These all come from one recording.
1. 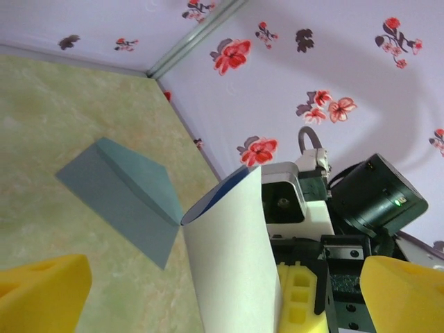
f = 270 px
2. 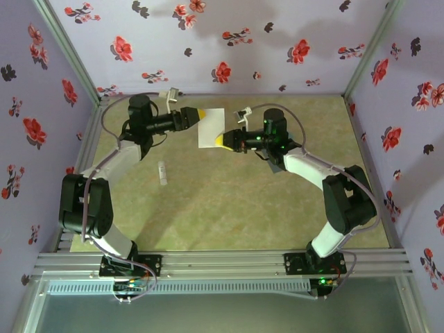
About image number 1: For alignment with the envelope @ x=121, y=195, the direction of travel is left.
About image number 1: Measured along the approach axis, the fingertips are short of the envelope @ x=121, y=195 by thirty centimetres.
